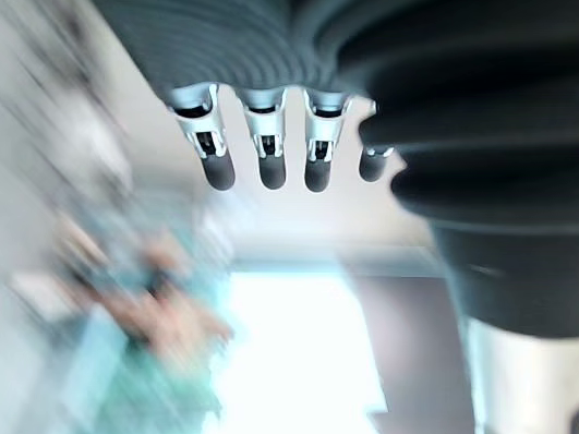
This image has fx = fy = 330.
- Is the point at (245, 96) nearer to the point the photo was taken from than the point at (388, 112)?
- nope
- Depth reading at the point at (268, 20)?
- 7.0 cm
- What is the distance between the camera and the point at (401, 132)?
- 7.2 cm
- If I'm looking through this camera, how far away is the point at (425, 64)?
- 6.2 cm
